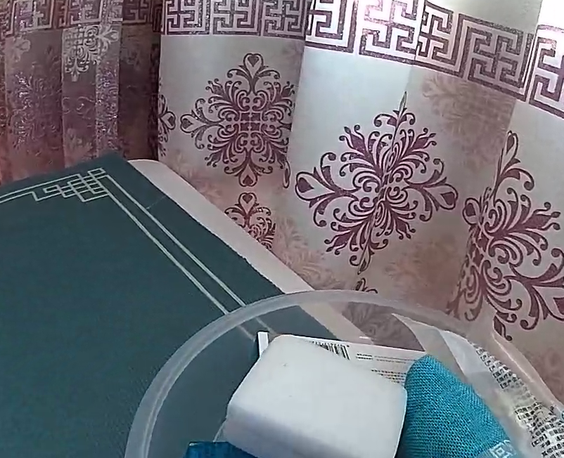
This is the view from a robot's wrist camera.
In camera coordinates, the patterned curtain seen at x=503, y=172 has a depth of 22.6 cm.
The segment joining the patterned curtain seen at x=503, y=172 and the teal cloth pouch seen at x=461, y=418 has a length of 15.1 cm.
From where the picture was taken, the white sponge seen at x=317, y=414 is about 13.7 cm away.
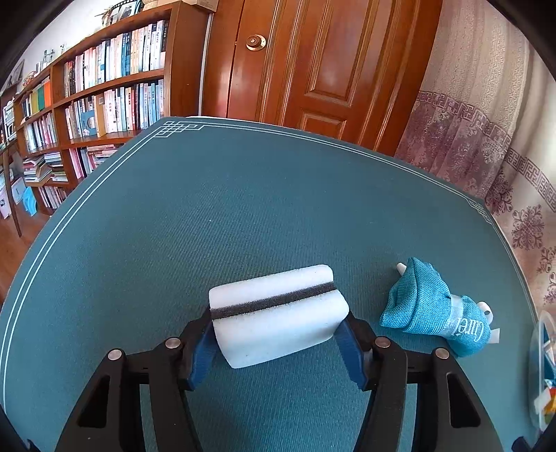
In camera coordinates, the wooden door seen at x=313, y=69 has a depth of 58.7 cm.
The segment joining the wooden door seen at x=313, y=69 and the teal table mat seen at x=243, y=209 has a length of 74.7 cm.
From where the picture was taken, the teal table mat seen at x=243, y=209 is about 18.7 cm away.
